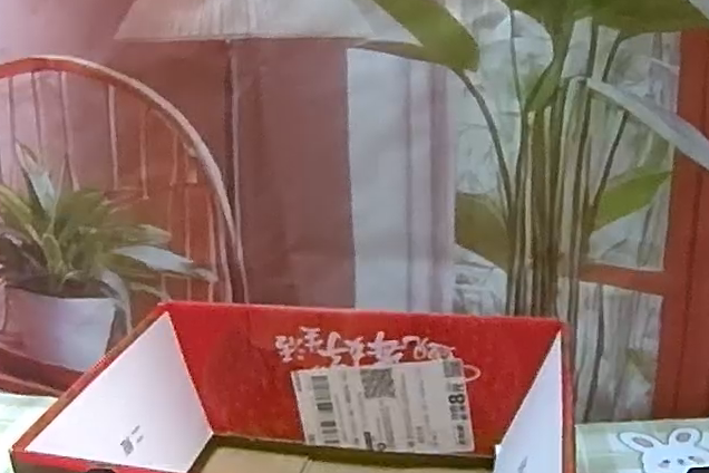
Operator: Longest visible extent of the barcode sticker at [413, 403]? No need to be exact. Write numbers in words.
Robot: one hundred thirty-two millimetres
Operator: Quick check: how far is the barcode sticker at [413, 403] from the strawberry box at [362, 467]? No need to be exact. Write numbers in words.
Robot: sixty-seven millimetres
